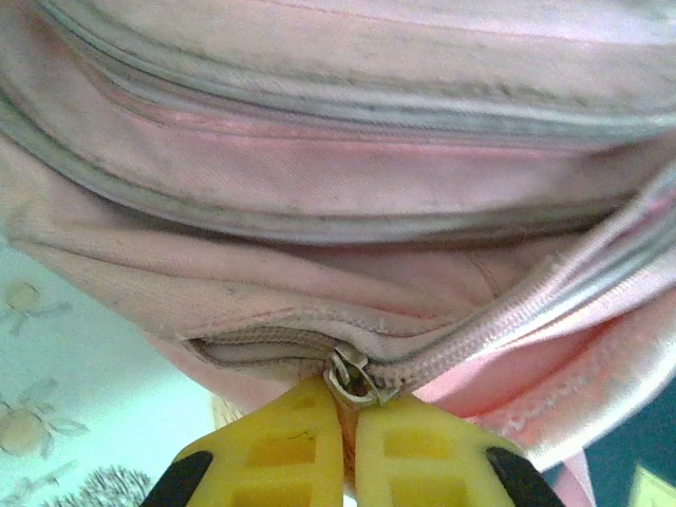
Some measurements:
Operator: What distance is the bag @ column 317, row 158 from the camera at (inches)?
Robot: 4.1 inches
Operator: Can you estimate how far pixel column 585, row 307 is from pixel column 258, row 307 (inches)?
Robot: 3.2 inches
